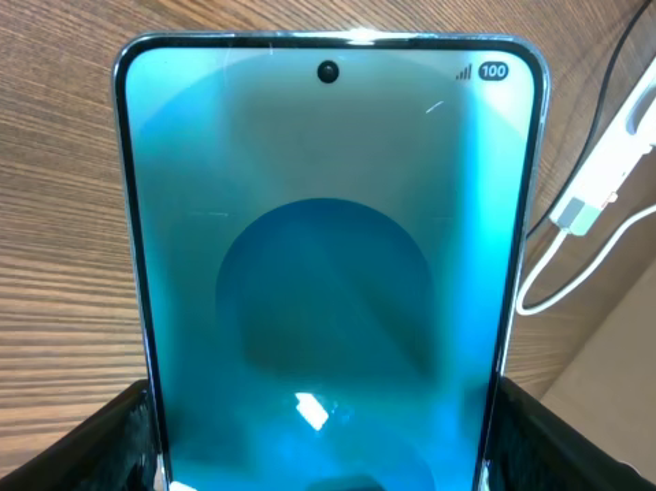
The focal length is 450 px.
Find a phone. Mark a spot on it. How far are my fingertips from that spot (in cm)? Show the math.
Where the fingertips would meet: pixel (318, 404), depth ≈ 9.5 cm
Phone: pixel (329, 149), depth ≈ 7.4 cm
Ahead = object depth − fingertip depth = 7.4 − 9.5 = -2.1 cm
Right of the fingertips ≈ 0.2 cm
Down from the fingertips ≈ -5.0 cm
Straight-line distance = √(ahead² + right² + down²) = √((-2.1)² + 0.2² + (-5.0)²) = 5.4 cm
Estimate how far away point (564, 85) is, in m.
0.340
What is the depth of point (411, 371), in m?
0.087
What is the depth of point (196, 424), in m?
0.089
